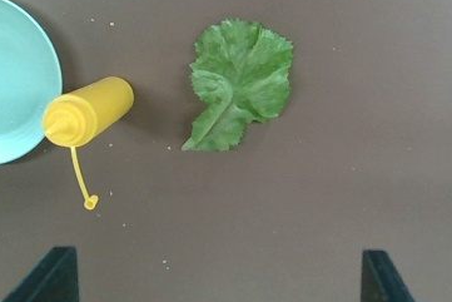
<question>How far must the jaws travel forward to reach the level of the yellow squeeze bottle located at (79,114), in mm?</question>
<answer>252 millimeters</answer>
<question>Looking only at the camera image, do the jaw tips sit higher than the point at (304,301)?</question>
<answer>Yes</answer>
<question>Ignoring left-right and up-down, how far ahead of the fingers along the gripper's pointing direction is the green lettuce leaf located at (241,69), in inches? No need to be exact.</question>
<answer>15 inches</answer>
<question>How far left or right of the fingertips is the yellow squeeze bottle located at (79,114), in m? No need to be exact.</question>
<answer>0.14 meters left</answer>
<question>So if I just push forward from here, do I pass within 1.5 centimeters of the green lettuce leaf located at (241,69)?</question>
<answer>No</answer>
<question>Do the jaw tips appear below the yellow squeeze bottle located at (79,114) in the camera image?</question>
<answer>Yes</answer>
